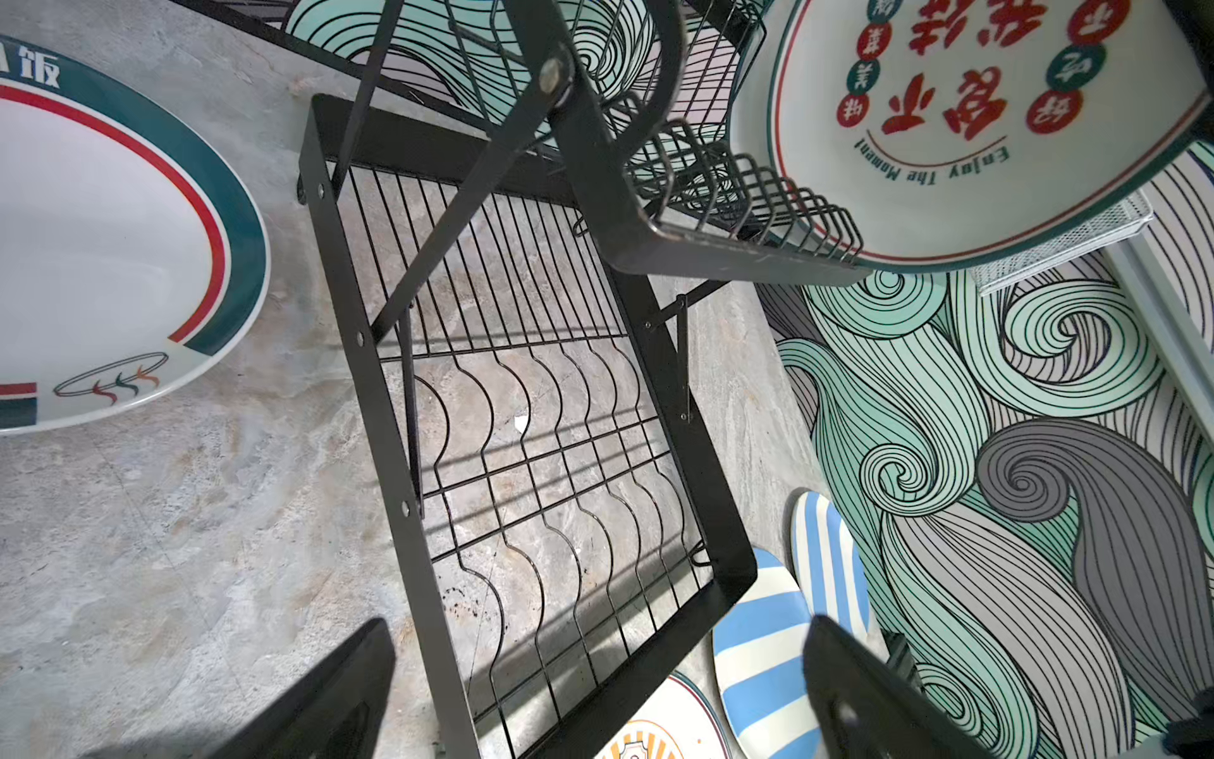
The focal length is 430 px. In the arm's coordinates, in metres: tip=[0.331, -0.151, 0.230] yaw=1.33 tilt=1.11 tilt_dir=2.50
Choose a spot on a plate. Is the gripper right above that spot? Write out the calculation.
Plate: at (133, 241)
Going straight down, the gripper lands at: (367, 632)
Gap right in the image ≈ -0.163 m
Gap up in the image ≈ 0.178 m
Image right, in the arm's axes = (cos(yaw), sin(yaw)) = (cos(1.33), sin(1.33)) = (0.238, 0.971)
Image up, in the arm's axes = (-sin(yaw), cos(yaw)) = (-0.971, 0.238)
Move = gap right × image right + gap up × image up = -0.163 × (0.238, 0.971) + 0.178 × (-0.971, 0.238) = (-0.212, -0.116) m
Goal = tip + move = (0.331, -0.151) + (-0.212, -0.116) = (0.119, -0.267) m
Length of the move = √((-0.212)² + (-0.116)²) = 0.242 m
Lined up (within 0.02 m)? 0.242 ≥ 0.02, so no
